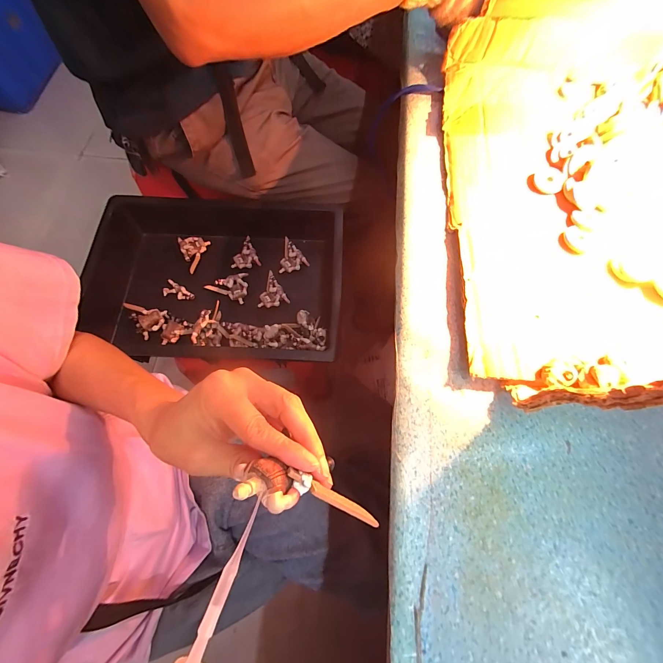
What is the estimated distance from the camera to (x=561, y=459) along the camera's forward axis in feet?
0.707

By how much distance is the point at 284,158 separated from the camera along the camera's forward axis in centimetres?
52.1

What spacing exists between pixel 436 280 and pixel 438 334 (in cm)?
5.3

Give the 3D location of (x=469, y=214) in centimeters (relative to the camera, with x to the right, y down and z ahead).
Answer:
(13.1, -11.1, 27.9)

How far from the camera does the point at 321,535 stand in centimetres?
34.5

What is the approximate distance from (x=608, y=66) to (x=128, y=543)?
2.408 feet

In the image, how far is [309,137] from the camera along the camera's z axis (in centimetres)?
53.4

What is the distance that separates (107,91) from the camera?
46.0cm

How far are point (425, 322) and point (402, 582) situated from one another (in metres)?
0.185

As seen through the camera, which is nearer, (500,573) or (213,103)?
(500,573)

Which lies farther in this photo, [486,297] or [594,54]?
[594,54]

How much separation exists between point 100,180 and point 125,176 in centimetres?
13.2

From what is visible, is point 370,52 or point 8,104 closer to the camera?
point 370,52

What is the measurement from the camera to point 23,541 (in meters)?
0.192

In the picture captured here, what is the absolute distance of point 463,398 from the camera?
230mm

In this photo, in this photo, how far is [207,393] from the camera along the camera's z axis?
6.83 inches

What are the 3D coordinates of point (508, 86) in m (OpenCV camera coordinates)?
(0.197, -0.272, 0.326)

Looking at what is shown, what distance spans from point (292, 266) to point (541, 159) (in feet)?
1.411

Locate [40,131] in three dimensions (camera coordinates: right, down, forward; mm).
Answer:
(-1378, -946, 1387)

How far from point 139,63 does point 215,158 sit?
0.143 m

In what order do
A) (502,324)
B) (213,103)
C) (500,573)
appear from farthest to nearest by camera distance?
1. (213,103)
2. (502,324)
3. (500,573)

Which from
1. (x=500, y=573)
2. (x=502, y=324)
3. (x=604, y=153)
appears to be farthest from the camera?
(x=604, y=153)

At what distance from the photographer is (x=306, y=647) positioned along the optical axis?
770 millimetres
